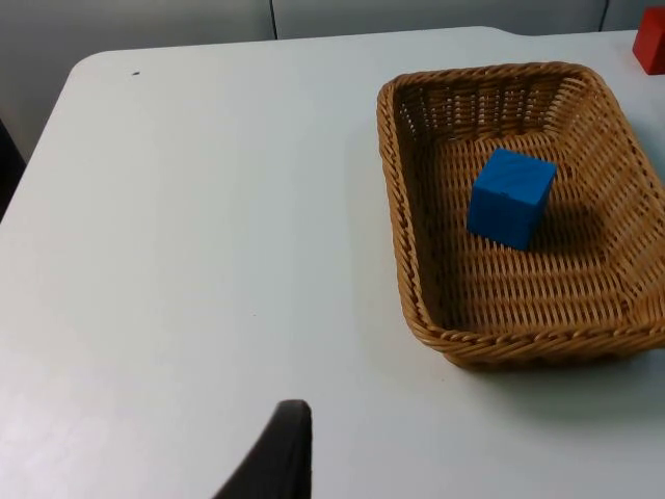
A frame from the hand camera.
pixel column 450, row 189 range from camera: 57 centimetres
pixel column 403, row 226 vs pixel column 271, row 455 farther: pixel column 403, row 226
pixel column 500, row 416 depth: 43 centimetres
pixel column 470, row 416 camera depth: 43 centimetres
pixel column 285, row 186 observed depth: 60 centimetres
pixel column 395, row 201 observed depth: 49 centimetres
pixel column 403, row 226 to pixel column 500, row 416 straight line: 15 centimetres
